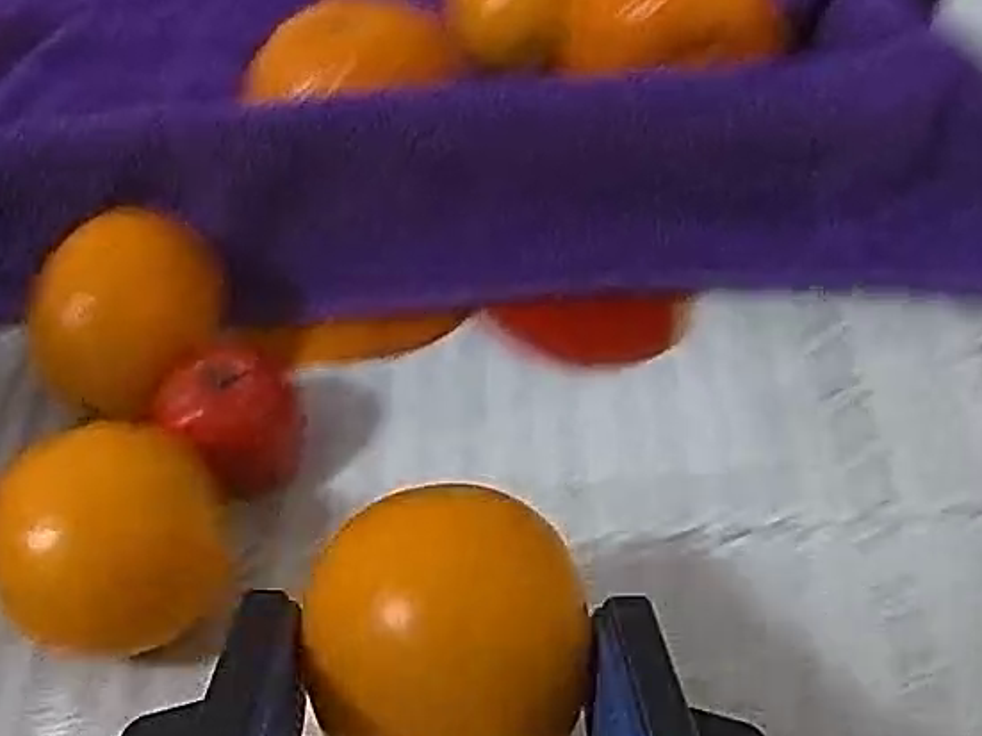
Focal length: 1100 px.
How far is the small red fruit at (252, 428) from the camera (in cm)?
17.0
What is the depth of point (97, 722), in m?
0.143
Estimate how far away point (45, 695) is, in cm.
14.6
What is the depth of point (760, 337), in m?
0.183
